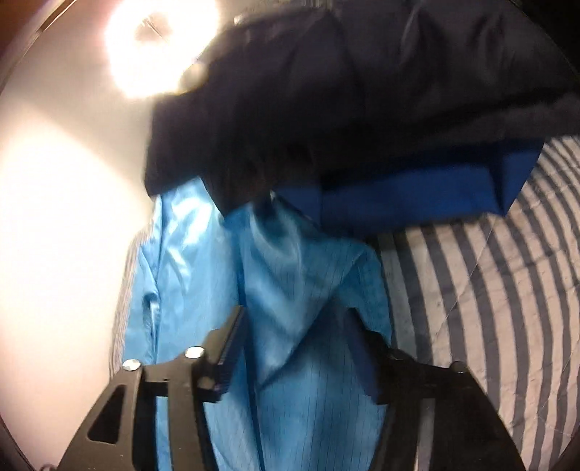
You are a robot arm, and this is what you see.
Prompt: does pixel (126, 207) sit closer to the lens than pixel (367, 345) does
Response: No.

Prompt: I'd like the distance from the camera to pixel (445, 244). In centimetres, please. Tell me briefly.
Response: The depth is 13.7 cm.

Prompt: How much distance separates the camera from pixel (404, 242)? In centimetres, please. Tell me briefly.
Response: Estimated at 15.7 cm.

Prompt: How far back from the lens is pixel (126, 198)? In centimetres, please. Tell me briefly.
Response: I'd estimate 54.5 cm.

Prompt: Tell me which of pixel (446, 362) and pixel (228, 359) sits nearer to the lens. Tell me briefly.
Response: Pixel (228, 359) is closer.

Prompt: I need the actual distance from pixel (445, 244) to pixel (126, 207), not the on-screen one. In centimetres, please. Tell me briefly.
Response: Roughly 74.3 cm.

